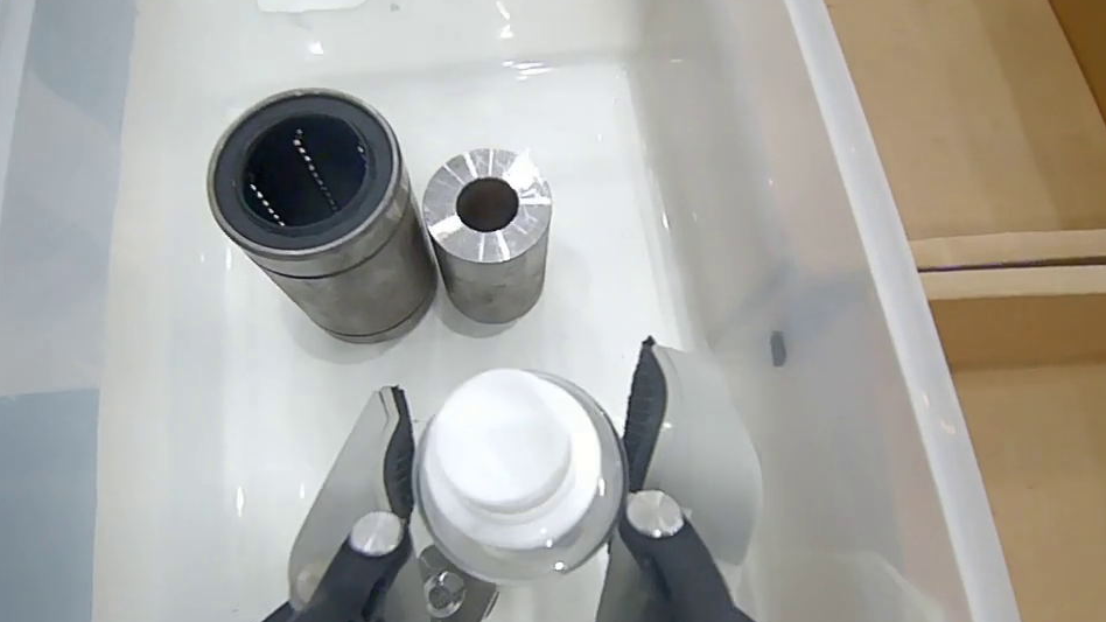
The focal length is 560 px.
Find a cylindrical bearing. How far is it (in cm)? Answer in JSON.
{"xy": [309, 184], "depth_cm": 17.2}
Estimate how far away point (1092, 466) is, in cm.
19.9
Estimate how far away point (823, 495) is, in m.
0.14
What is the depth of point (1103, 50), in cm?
22.9
